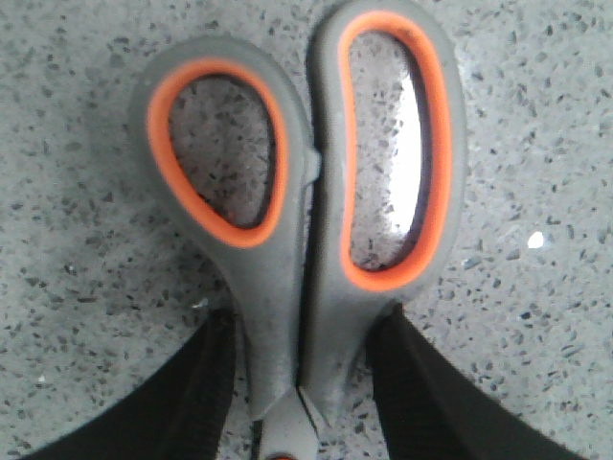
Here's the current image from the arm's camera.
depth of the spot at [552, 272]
125 millimeters.
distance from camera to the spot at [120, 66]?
117 millimeters.
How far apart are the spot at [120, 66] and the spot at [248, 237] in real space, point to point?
53 millimeters.
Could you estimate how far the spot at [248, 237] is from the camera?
114 millimeters.
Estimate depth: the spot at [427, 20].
111 millimeters.
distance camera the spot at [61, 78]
117 millimeters.
